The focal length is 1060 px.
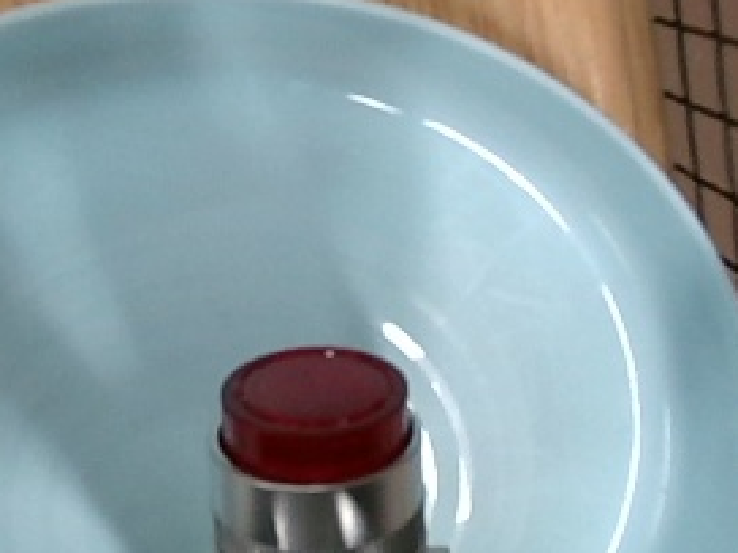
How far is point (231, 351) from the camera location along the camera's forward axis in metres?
0.176

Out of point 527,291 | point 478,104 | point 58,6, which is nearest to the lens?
point 58,6

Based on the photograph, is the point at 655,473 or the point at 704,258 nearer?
the point at 704,258

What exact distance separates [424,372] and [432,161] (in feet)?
0.128

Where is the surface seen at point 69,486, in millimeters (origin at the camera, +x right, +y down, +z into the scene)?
(-51, 36, 180)

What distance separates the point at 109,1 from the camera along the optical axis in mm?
135

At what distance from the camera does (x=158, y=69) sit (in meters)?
0.151

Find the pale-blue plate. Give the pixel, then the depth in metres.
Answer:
(6,310), 0.167 metres

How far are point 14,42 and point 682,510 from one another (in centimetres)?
14.0

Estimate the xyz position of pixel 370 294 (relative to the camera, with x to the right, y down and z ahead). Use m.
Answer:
(0.000, 0.003, 0.176)

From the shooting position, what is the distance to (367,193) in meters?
0.169

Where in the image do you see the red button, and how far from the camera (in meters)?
(316, 527), 0.122 meters

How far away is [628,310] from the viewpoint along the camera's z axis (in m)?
0.180

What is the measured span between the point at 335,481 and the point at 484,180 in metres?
0.066

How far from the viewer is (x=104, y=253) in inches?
6.53

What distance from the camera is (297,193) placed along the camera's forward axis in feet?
0.548

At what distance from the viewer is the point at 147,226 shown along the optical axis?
0.543 feet

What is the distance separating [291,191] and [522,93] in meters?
0.040

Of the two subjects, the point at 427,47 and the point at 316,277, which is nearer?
the point at 427,47
